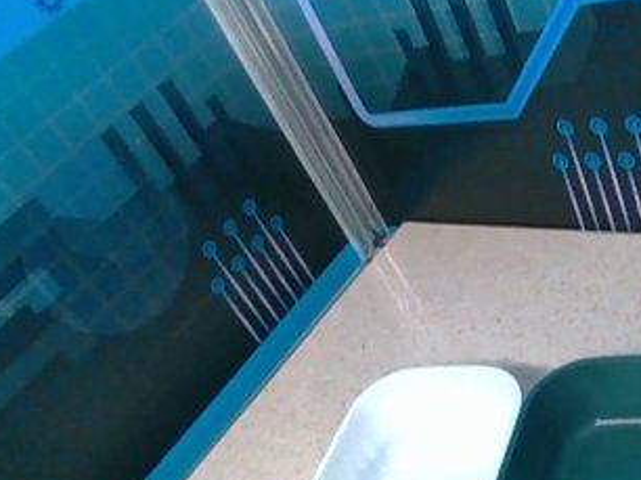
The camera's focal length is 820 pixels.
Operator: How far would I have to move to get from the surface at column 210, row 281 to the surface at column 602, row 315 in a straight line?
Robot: Approximately 0.439 metres
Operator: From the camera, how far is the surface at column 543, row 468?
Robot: Approximately 0.599 metres
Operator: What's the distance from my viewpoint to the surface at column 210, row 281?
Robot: Approximately 0.950 metres
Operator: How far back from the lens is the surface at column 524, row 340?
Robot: Approximately 0.763 metres
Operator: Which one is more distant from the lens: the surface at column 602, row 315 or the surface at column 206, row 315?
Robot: The surface at column 206, row 315
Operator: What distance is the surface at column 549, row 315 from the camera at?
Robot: Approximately 0.772 metres
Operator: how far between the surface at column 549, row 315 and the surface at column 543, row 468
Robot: Approximately 0.207 metres
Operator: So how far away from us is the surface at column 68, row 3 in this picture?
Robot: Approximately 0.835 metres
